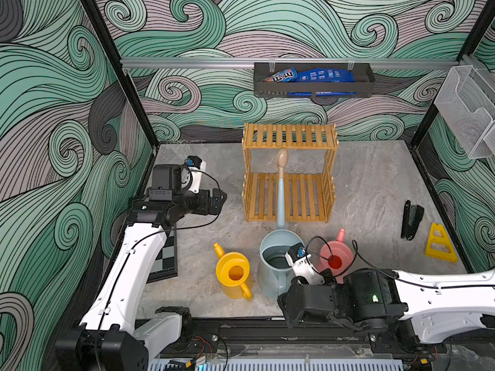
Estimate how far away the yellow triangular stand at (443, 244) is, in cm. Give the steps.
True size ≈ 10.7 cm
Edges: (440, 259), (446, 229)
Size in the image = √((446 − 440)² + (259 − 229)²) = 31 px
Focal length ≈ 270 px
Depth = focal length × true size ÷ size in the image = 270 × 10.7 ÷ 31 = 93.2 cm
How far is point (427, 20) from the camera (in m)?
0.875
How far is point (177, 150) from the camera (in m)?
1.211
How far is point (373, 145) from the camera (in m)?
1.238
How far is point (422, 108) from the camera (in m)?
1.136
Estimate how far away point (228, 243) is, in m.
0.940
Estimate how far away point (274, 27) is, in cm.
89.4
